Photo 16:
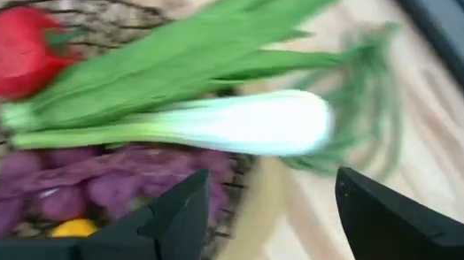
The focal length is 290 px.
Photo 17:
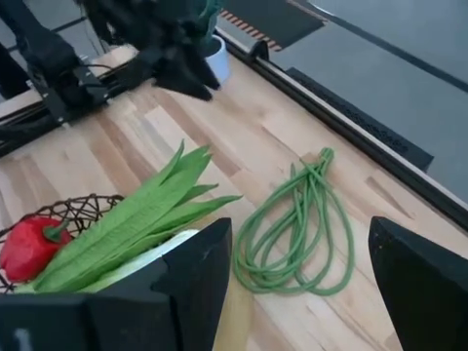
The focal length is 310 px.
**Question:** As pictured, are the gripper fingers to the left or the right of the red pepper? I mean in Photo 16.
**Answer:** Right.

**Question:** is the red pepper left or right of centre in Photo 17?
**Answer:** Left.

